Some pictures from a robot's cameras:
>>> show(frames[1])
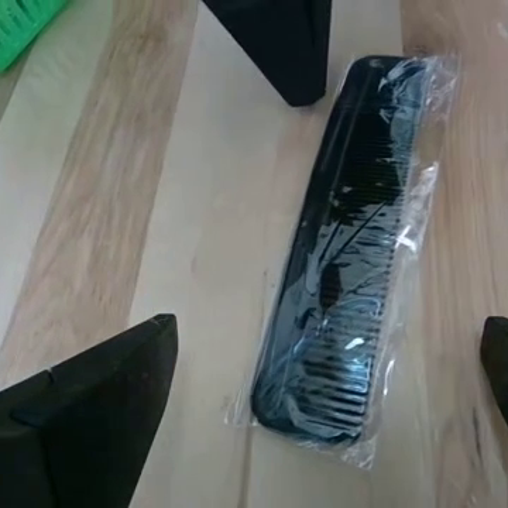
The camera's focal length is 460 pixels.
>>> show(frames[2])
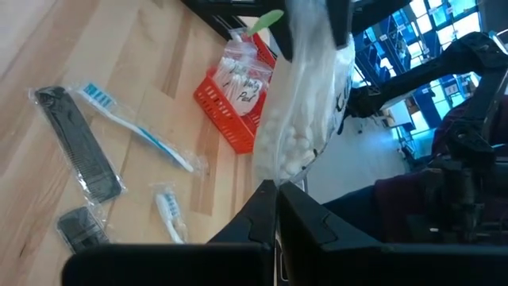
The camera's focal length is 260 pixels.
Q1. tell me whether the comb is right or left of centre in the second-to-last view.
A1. Right

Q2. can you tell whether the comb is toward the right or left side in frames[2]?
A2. Left

